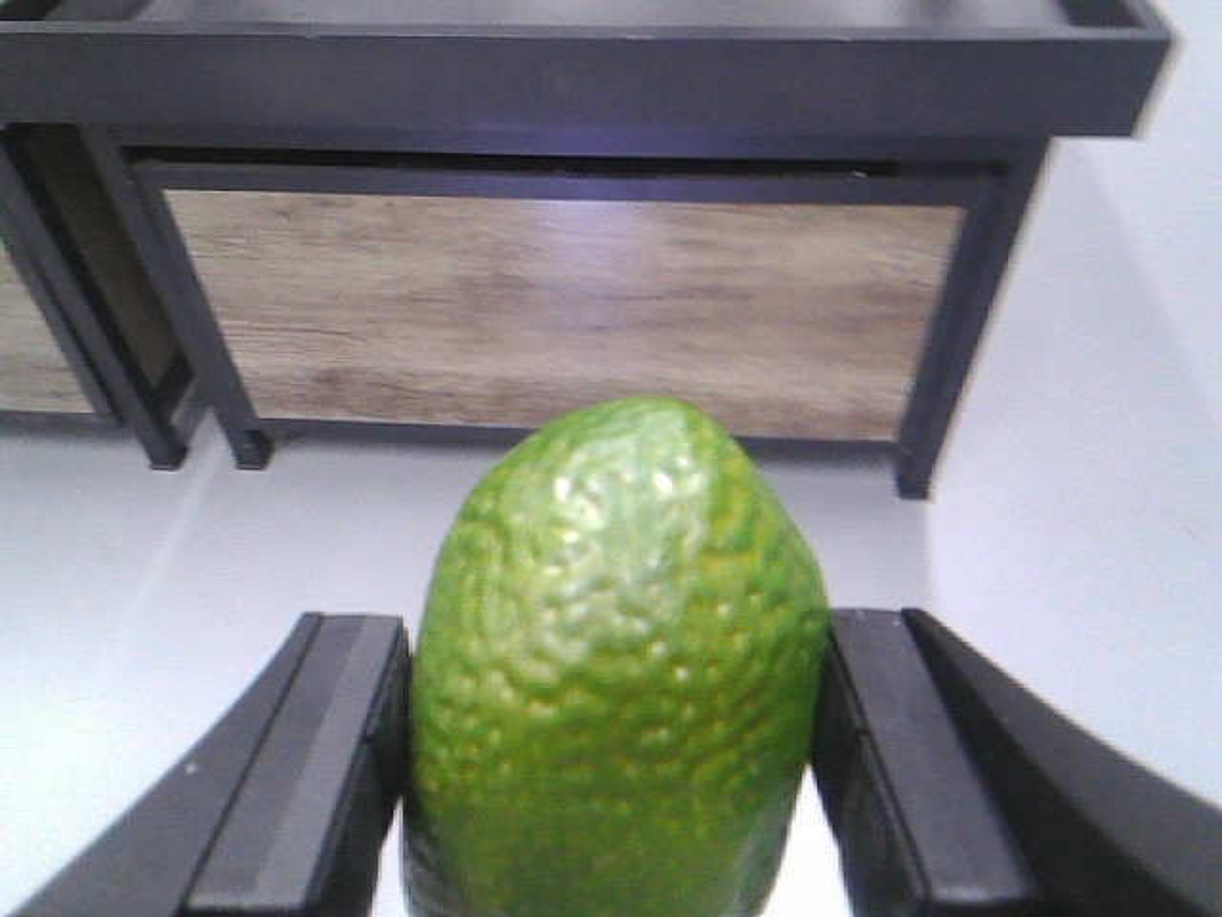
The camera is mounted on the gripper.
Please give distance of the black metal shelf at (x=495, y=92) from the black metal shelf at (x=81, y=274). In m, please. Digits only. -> 0.670
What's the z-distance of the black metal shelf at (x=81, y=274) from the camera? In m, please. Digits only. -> 1.239
